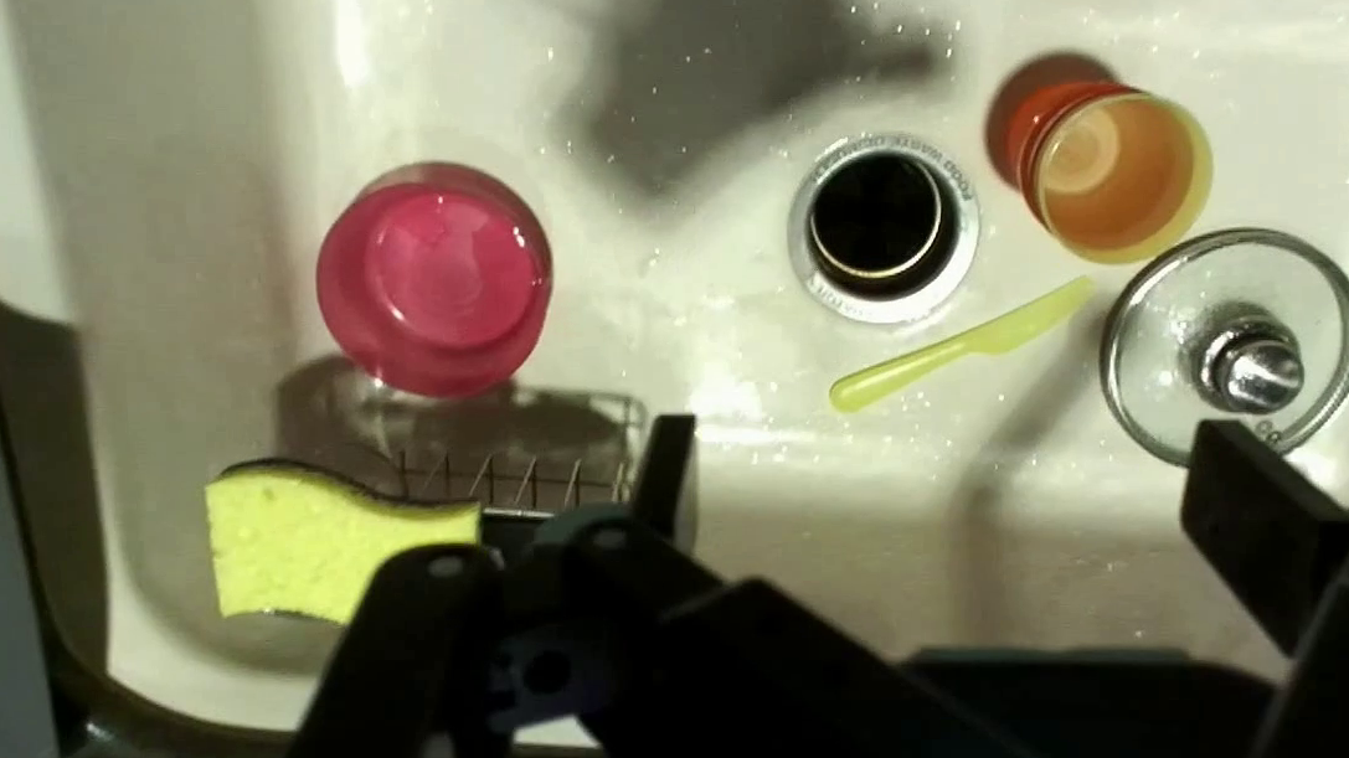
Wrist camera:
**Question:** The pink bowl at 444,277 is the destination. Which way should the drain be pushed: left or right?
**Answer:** left

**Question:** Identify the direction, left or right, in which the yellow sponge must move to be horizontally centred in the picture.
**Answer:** right

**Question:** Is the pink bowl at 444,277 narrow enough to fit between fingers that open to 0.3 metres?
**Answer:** yes

